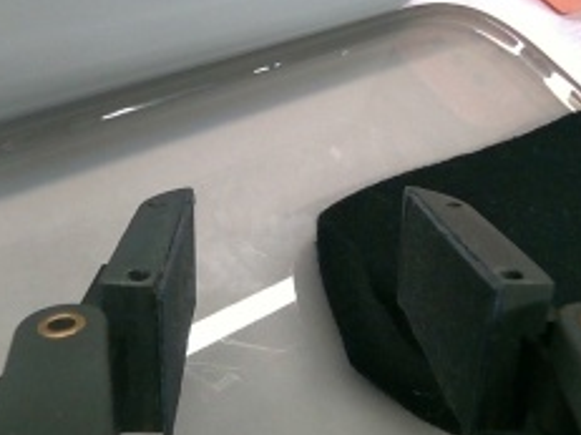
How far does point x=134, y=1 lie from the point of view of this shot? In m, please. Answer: 0.135 m
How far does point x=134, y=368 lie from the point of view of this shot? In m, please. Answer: 0.068 m
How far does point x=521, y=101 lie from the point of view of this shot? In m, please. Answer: 0.208 m
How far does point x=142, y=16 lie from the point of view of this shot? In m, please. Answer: 0.141 m
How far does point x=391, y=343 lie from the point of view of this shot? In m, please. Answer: 0.134 m
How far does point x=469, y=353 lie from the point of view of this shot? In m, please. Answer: 0.073 m
